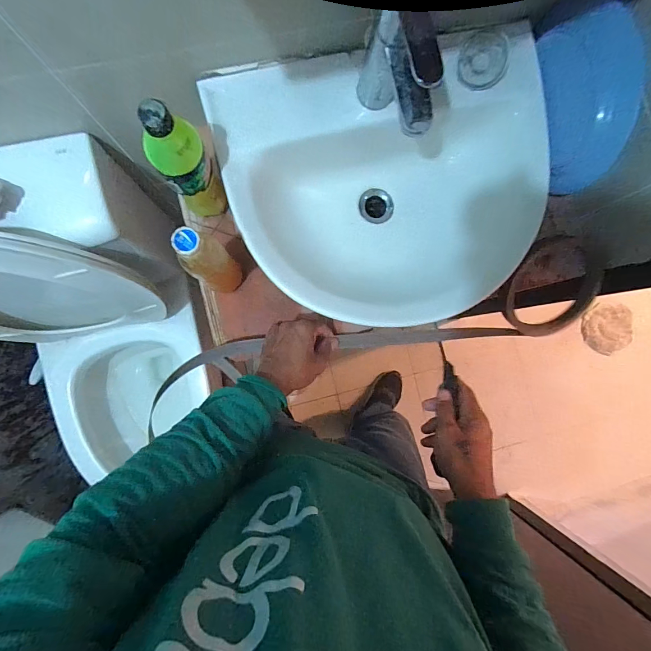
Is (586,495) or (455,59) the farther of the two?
(586,495)

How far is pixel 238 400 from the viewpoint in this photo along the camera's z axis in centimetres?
38.9

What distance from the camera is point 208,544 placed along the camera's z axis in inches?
10.49

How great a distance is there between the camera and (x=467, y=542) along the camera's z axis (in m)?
0.397

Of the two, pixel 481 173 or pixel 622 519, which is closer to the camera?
pixel 481 173

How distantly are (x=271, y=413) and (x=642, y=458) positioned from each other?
1.574 metres

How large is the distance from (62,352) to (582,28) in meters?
1.129

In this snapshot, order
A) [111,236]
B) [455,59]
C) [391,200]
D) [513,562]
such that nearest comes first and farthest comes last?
[513,562] < [455,59] < [111,236] < [391,200]

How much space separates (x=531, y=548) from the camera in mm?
967

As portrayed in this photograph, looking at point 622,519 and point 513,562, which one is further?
point 622,519

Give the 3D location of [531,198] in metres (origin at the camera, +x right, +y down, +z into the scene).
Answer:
(0.306, -0.188, 0.522)

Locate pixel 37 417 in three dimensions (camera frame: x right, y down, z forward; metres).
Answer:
(-0.783, 0.249, 0.955)

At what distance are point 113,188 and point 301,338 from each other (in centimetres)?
53.1

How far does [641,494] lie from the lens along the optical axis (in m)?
1.260

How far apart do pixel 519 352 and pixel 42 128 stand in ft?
5.168

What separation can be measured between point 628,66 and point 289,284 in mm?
498

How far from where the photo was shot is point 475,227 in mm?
571

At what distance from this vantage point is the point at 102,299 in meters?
0.725

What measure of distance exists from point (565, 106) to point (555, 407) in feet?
4.049

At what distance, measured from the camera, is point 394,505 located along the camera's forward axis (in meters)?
0.334

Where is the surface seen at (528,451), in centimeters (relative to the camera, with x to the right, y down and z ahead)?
(80.4, 49.9, 139.3)

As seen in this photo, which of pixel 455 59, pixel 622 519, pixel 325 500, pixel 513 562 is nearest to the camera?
pixel 325 500

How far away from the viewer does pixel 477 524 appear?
0.398m
